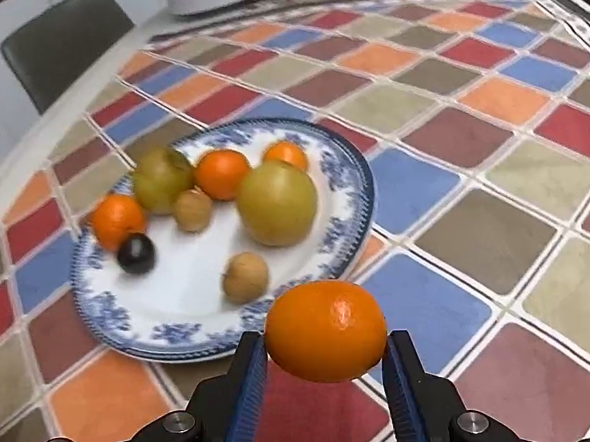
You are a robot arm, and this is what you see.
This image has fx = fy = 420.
Q1. Suppose a person claims the yellow fruit at (247, 272) is farther from the lens than the orange at (327, 328). Is that person wrong or right?
A1. Right

Q2. Which would take fewer copies to span the length of a table: the yellow fruit at (247, 272) or the big yellow-green fruit at (277, 195)?
A2. The big yellow-green fruit

Q3. In image coordinates where y increases downward, which object has the smaller y value: the big yellow-green fruit at (277, 195) or the orange at (327, 328)?
A3. The big yellow-green fruit

